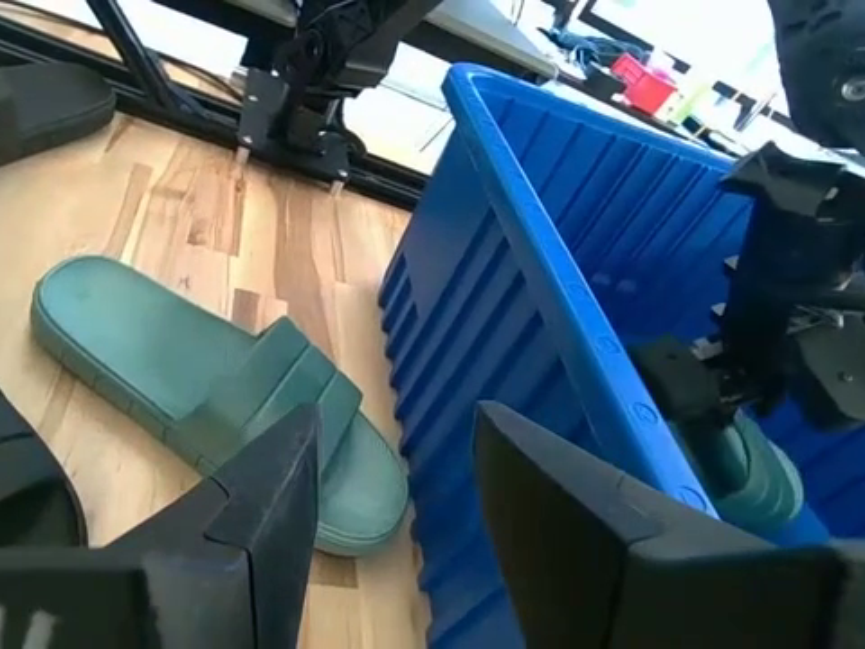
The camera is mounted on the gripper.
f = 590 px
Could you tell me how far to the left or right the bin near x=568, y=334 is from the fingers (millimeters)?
71 millimetres to the right.

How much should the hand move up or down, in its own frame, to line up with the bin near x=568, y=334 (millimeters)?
25 millimetres down.

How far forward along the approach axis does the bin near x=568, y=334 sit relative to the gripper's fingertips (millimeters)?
111 millimetres.

